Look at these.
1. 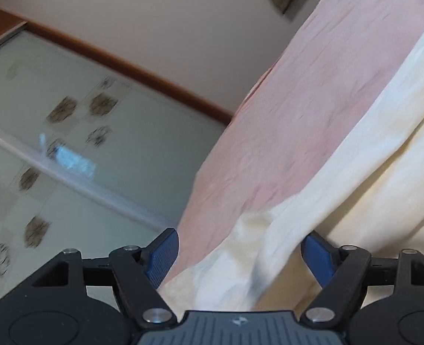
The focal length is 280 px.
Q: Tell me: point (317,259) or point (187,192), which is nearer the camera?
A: Point (317,259)
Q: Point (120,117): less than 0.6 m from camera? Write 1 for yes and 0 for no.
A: 0
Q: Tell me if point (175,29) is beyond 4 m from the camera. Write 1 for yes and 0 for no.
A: 0
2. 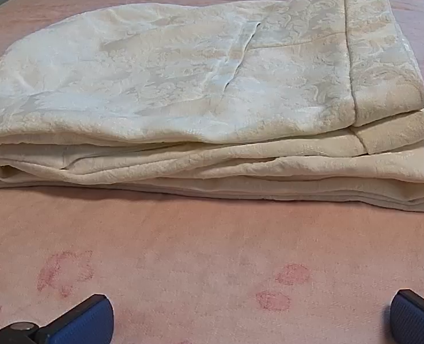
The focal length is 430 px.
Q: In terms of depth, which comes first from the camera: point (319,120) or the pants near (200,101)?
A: Point (319,120)
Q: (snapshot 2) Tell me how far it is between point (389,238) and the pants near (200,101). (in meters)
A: 0.11 m
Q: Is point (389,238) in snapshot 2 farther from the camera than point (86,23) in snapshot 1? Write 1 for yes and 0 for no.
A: 0
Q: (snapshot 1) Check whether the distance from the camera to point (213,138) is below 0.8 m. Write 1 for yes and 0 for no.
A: 0
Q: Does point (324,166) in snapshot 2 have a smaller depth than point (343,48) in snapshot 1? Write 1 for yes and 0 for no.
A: 1
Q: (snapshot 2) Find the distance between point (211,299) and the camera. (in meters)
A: 0.15 m
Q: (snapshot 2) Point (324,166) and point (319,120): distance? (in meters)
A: 0.02 m
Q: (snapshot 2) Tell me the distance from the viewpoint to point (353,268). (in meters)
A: 0.15 m
